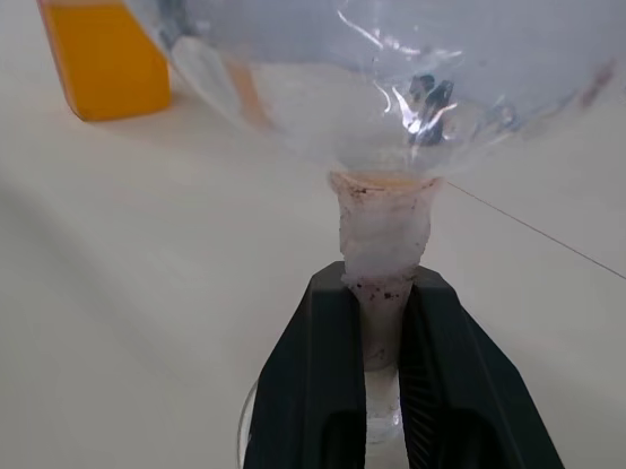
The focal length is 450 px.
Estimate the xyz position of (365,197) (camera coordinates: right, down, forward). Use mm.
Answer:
(8, -5, 66)

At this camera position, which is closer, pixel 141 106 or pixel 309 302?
pixel 309 302

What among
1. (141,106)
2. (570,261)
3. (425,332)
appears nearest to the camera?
(425,332)

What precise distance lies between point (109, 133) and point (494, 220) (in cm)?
20.6

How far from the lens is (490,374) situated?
0.063 m

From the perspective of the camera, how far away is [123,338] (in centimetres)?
14.0

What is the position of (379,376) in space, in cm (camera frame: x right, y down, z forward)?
(1.2, 2.6, 8.0)

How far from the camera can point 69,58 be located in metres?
0.236

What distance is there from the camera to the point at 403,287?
0.076 meters

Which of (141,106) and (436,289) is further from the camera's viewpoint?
(141,106)

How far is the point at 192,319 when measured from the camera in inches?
5.82

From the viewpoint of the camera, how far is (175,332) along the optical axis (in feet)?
0.469

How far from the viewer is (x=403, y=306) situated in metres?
0.077

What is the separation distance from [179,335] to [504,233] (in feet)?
0.488

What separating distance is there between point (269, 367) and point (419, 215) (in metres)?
0.032

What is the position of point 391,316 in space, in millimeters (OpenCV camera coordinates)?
(14, 14, 77)

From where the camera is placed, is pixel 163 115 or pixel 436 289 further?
pixel 163 115

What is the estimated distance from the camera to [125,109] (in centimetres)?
26.1

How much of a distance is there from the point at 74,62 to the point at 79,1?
30mm

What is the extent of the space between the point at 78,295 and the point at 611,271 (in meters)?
0.212

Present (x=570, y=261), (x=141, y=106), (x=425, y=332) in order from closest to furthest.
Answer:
1. (x=425, y=332)
2. (x=570, y=261)
3. (x=141, y=106)

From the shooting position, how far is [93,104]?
0.251 meters
